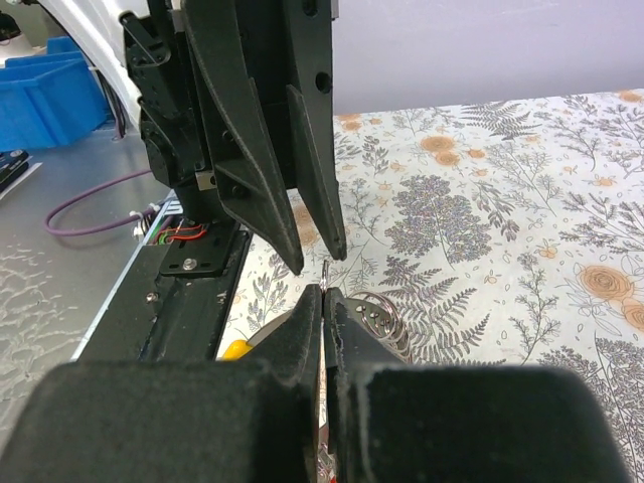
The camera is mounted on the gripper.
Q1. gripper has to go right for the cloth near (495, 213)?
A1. Yes

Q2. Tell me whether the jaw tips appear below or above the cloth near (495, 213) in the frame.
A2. Below

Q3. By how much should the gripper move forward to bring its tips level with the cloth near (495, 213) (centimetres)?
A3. 21.4

